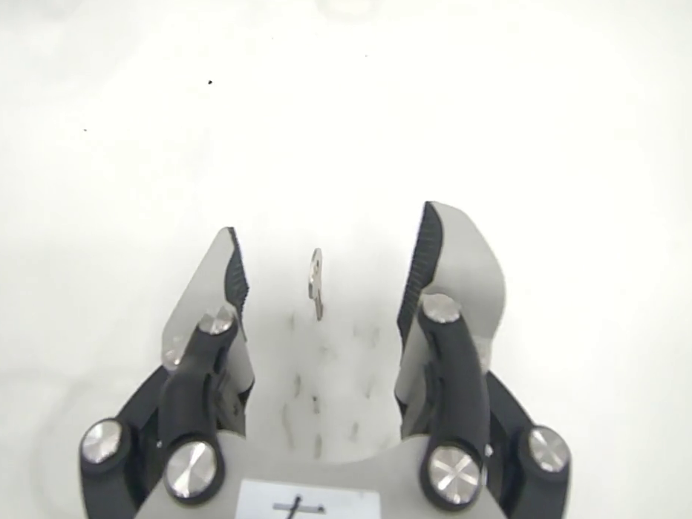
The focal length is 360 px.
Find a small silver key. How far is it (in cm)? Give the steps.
Position in the image: (315, 284)
Edges: (314, 249), (316, 318)
Size in the image = sqrt((316 - 314)^2 + (318 - 249)^2) = 69 px
True size: about 2.9 cm
Depth = focal length * true size / size in the image = 360 * 2.9 / 69 = 15.1 cm
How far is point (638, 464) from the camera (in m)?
0.136
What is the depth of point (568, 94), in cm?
18.0
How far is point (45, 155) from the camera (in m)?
0.171
